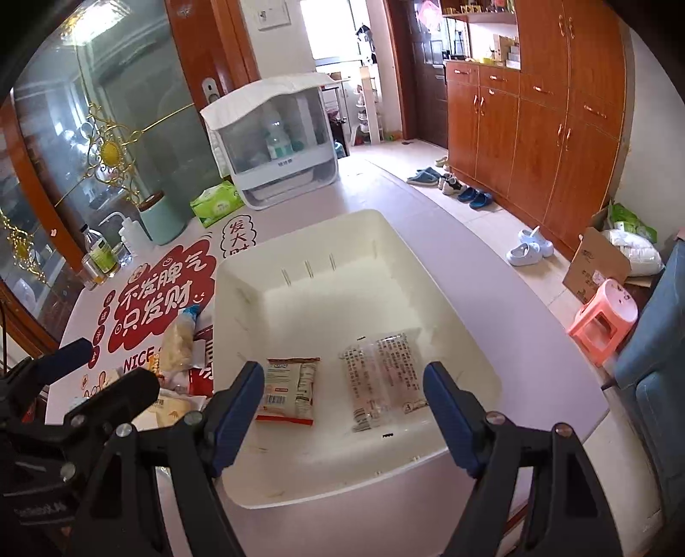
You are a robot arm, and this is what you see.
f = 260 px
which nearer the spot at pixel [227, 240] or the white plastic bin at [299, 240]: the white plastic bin at [299, 240]
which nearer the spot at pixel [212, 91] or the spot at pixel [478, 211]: the spot at pixel [212, 91]
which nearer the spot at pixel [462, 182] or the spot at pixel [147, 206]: the spot at pixel [147, 206]
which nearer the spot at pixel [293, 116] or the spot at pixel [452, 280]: the spot at pixel [452, 280]
